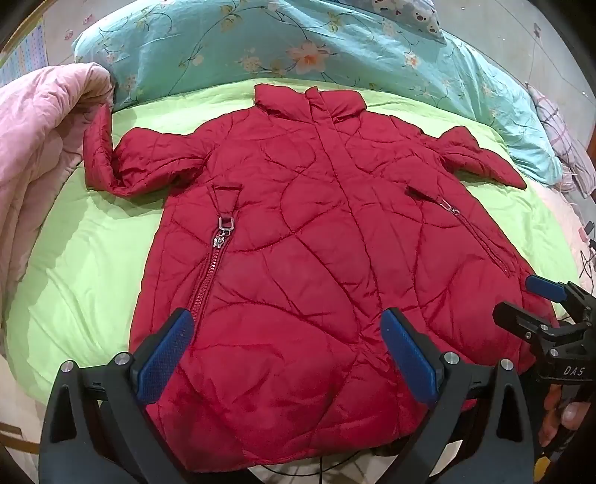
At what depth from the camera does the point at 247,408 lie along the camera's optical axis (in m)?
0.142

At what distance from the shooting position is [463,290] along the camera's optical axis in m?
0.188

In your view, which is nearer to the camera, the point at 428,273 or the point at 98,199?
the point at 428,273

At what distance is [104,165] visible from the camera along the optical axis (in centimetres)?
26.2

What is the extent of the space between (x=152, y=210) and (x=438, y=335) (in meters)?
0.397

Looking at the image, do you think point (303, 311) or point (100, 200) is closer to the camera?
point (303, 311)

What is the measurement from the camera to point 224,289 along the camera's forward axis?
21.0 centimetres

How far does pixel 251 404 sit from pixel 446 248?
262 mm

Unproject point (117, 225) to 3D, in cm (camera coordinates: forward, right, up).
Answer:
(28.3, -26.1, 2.8)

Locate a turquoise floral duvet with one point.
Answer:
[260, 45]

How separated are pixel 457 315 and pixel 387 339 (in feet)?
0.478

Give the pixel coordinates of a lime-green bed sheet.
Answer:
(85,252)

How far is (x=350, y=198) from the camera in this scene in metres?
0.288

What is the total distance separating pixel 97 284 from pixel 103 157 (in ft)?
0.659

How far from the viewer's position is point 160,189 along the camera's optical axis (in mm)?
323

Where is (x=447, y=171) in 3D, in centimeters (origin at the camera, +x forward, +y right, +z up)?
(33.0, 29.2, 13.1)

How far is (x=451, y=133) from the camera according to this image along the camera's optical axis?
34.0 centimetres

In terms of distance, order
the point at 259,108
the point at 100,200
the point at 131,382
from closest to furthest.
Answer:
the point at 131,382 < the point at 100,200 < the point at 259,108

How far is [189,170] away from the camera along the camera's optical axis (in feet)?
0.943
